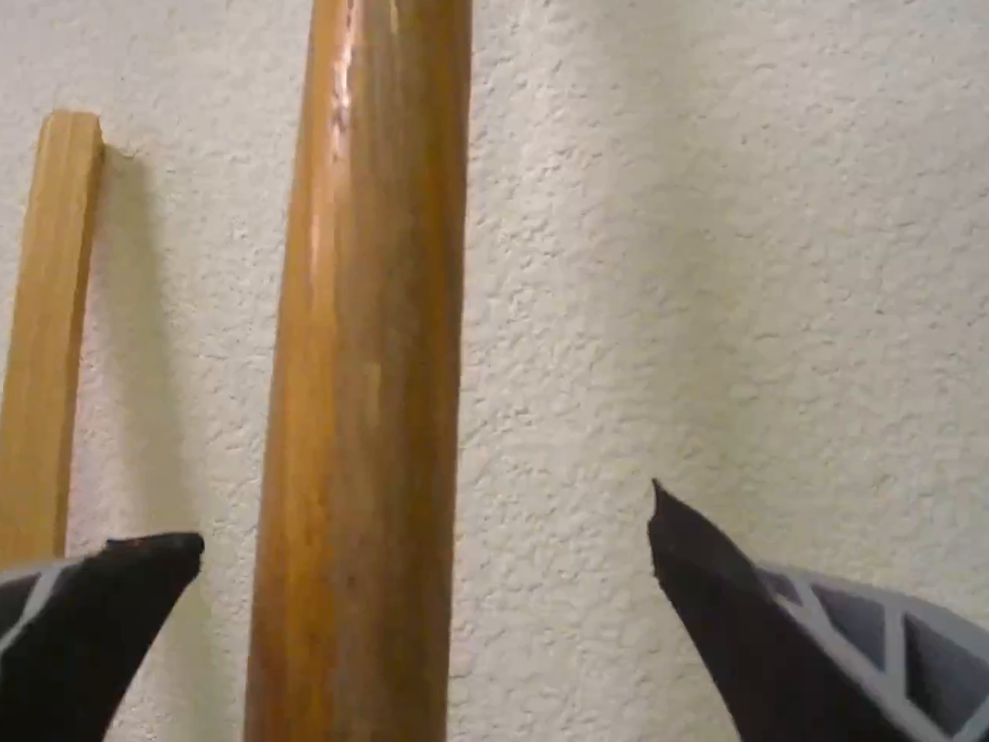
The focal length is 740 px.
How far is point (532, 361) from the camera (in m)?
0.228
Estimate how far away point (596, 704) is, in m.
0.213
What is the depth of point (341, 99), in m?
0.117
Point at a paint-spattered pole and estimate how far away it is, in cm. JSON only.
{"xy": [353, 549], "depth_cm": 10.2}
